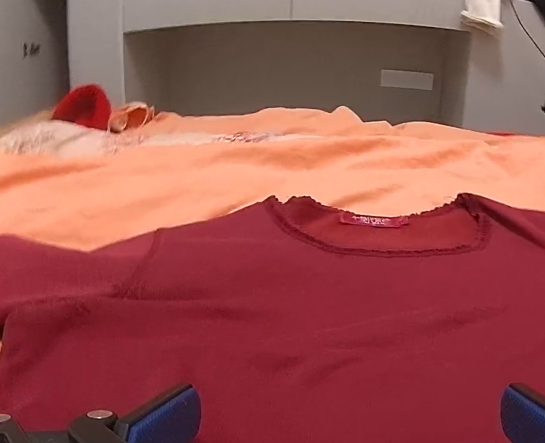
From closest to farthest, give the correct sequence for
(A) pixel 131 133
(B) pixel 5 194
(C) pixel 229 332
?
(C) pixel 229 332
(B) pixel 5 194
(A) pixel 131 133

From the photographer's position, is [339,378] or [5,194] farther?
[5,194]

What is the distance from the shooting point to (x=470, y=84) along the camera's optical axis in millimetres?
1578

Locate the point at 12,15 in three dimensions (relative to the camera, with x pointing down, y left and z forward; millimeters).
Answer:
(-903, 1157, 1658)

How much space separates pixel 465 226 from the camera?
35.8 centimetres

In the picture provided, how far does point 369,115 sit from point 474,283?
199.3 cm

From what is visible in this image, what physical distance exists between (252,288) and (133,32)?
181.3cm

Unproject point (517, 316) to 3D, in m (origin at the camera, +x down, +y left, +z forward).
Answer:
(0.054, -0.143, 0.243)

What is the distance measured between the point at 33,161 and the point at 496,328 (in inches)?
22.08

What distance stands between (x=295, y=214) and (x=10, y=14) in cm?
196.0

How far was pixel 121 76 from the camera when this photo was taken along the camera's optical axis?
1767 millimetres

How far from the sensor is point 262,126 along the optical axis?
42.64 inches

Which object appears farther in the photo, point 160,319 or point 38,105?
point 38,105

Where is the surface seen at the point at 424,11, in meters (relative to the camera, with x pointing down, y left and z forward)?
(-0.776, -0.512, 1.517)

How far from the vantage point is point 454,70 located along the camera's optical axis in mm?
1778

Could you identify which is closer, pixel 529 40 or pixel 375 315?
pixel 375 315

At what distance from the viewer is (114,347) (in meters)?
0.22

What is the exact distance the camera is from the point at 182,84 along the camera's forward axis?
223.3cm

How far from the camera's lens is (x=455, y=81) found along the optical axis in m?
1.76

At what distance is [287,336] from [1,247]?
22.0 cm

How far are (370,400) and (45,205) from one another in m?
0.38

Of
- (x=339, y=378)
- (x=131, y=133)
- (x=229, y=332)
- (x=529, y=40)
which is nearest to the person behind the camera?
(x=339, y=378)

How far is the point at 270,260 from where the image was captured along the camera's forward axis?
12.45 inches
